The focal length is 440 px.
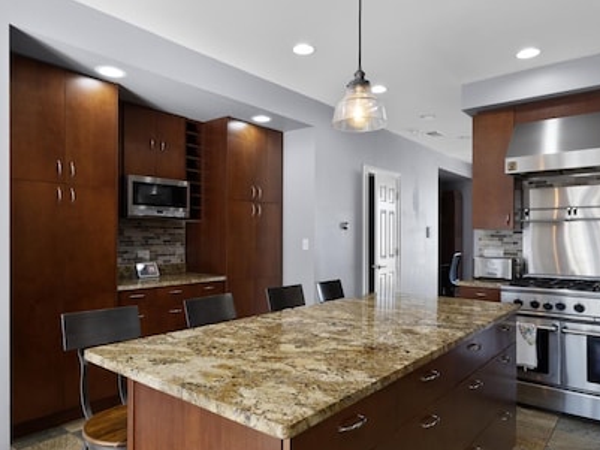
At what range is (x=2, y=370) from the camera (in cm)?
239

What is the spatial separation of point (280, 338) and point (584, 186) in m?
3.33

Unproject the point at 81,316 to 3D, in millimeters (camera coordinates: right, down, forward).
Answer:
(-885, 373, 1774)

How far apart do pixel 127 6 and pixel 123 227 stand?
1950 mm

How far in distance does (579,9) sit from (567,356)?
238 cm

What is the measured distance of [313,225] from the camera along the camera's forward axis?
464cm

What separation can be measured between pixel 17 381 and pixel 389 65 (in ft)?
11.8

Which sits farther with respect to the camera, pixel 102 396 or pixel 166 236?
pixel 166 236

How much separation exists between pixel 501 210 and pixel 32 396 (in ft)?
13.0

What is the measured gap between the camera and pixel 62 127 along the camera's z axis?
307cm

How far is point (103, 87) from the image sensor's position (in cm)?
333

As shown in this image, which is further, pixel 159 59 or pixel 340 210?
pixel 340 210

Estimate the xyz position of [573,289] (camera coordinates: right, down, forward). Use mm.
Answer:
(2103, 499, 3325)

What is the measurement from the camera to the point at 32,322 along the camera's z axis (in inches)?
113

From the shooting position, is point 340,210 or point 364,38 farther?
point 340,210

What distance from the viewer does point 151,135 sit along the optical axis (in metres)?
4.11

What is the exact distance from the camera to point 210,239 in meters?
4.44

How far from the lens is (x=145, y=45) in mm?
3163

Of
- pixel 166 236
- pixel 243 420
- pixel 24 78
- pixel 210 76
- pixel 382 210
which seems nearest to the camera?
pixel 243 420

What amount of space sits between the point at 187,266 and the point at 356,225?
2.03 meters

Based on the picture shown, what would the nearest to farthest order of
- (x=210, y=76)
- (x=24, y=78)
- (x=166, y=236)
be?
1. (x=24, y=78)
2. (x=210, y=76)
3. (x=166, y=236)

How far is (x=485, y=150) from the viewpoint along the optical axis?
408cm

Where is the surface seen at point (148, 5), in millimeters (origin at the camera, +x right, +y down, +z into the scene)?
(-944, -1368, 2827)
